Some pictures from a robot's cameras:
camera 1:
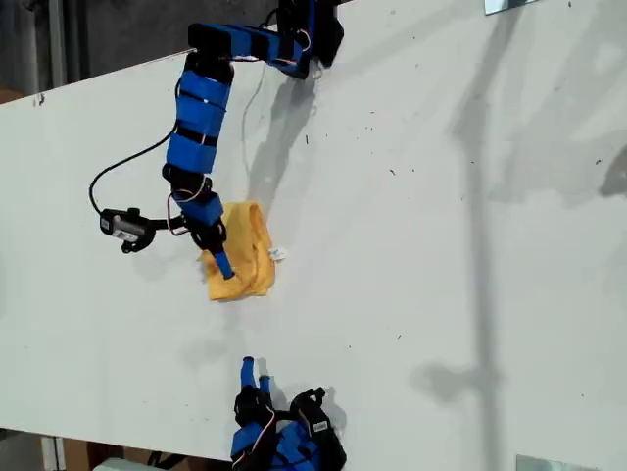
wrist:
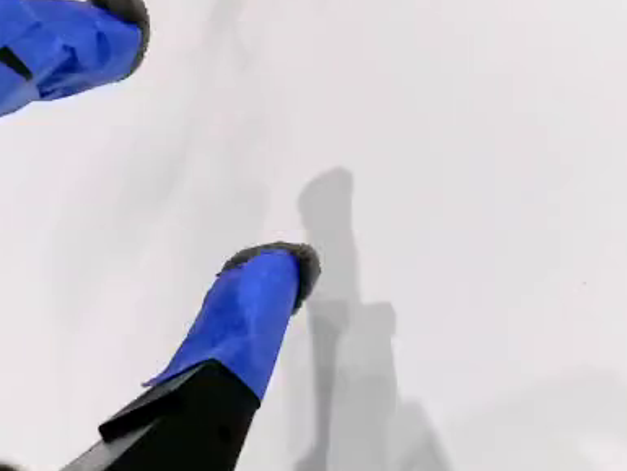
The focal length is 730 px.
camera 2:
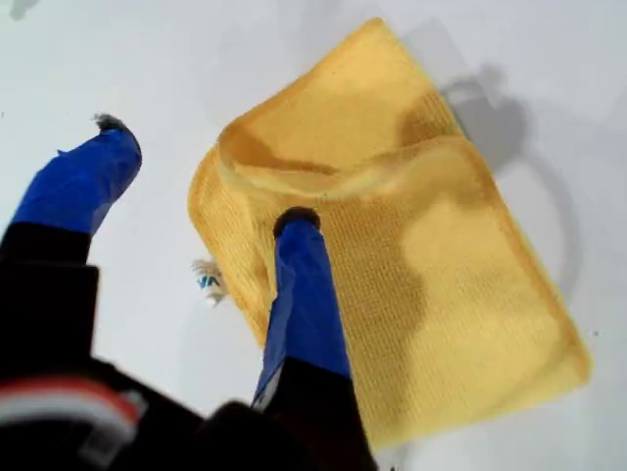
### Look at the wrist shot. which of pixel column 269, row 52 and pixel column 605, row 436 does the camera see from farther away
pixel column 269, row 52

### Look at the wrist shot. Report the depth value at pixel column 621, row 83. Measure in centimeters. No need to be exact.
13

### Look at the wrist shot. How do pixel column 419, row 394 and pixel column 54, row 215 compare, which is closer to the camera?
pixel column 419, row 394

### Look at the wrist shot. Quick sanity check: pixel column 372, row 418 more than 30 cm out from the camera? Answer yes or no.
no

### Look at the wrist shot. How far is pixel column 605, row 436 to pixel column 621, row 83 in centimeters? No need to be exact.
6

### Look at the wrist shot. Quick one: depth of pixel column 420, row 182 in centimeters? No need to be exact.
16

